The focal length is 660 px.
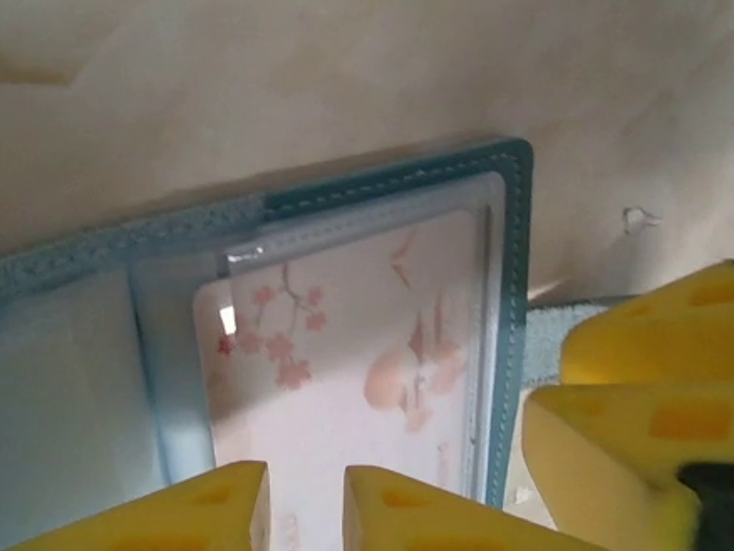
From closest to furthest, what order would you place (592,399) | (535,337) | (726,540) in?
(726,540) < (592,399) < (535,337)

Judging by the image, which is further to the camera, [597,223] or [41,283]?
[597,223]

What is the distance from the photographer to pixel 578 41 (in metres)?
0.134

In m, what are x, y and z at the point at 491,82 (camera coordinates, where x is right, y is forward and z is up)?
(0.023, 0.125, 0.036)

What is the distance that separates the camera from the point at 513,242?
0.140 metres

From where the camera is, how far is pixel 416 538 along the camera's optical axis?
72 millimetres

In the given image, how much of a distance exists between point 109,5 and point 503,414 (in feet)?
0.389

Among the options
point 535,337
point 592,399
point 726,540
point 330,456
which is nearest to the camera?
point 726,540

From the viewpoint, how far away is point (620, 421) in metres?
0.097

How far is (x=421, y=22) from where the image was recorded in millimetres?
111

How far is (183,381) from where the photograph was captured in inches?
4.07

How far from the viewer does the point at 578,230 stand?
0.513 ft

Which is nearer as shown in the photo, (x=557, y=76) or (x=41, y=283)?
(x=41, y=283)

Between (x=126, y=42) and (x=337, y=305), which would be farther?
(x=337, y=305)

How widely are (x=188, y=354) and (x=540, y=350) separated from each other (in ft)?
0.284

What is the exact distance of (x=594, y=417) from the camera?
0.100 metres

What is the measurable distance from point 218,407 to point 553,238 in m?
0.085

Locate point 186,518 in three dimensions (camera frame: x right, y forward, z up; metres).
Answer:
(-0.020, 0.072, -0.027)

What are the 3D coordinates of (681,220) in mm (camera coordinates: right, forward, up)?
(82, 180, 15)

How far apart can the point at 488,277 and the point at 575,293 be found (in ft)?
0.120

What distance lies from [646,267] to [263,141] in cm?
11.8

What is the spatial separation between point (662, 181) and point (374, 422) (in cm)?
9.6

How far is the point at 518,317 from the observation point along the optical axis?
0.484 feet
